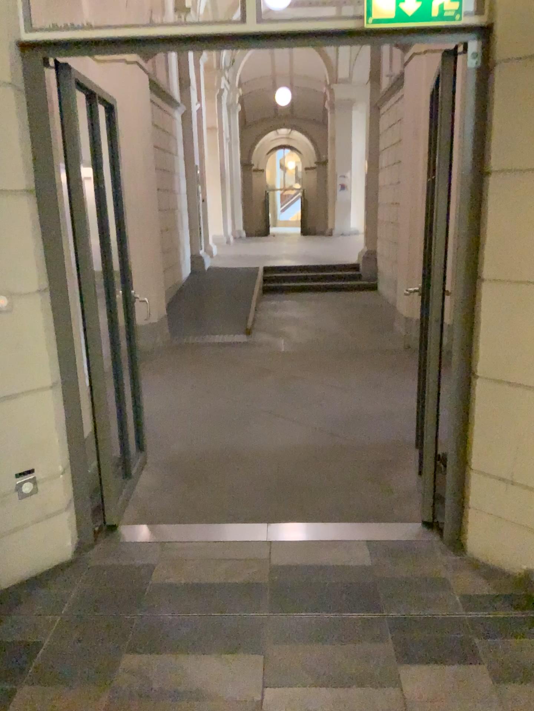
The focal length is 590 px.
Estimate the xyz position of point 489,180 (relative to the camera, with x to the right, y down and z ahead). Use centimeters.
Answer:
(86, -64, 227)

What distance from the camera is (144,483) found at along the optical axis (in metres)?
3.41

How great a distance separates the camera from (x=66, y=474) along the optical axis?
2.62m

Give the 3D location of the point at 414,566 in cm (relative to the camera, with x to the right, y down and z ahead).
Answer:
(64, 94, 255)

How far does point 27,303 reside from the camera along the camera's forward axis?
241 centimetres

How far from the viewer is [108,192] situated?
2.98 m

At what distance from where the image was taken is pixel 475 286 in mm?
2406

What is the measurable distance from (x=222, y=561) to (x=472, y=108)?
2146mm

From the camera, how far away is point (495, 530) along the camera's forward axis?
2.50m

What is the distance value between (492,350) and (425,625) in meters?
1.08

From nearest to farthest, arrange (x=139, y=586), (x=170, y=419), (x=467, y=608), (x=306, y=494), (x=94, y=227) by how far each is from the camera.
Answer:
(x=467, y=608) → (x=139, y=586) → (x=94, y=227) → (x=306, y=494) → (x=170, y=419)

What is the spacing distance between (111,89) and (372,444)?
11.6 feet

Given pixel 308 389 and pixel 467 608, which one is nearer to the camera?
pixel 467 608

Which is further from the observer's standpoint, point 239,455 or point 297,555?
point 239,455

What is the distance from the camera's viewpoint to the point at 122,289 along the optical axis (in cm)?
320

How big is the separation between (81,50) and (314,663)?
250 centimetres

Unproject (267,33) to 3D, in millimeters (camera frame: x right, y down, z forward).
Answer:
(4, -1217, 2289)

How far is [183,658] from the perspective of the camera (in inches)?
81.5

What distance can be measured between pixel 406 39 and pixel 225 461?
2.49 metres

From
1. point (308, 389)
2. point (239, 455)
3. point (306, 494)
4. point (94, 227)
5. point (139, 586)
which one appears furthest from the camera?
point (308, 389)

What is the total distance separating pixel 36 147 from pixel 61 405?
1080mm

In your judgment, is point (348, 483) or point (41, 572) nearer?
point (41, 572)

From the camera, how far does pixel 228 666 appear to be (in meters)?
2.03
